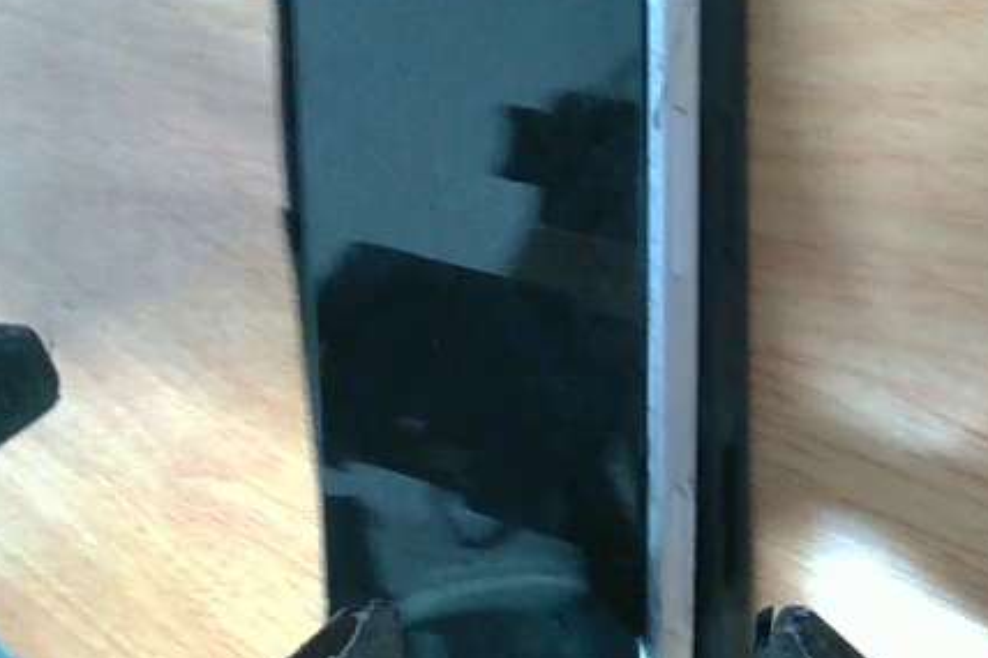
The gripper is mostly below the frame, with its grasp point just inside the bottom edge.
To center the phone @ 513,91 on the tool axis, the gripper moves 8 mm left and 49 mm up.
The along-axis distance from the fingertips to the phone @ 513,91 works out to 47 mm.
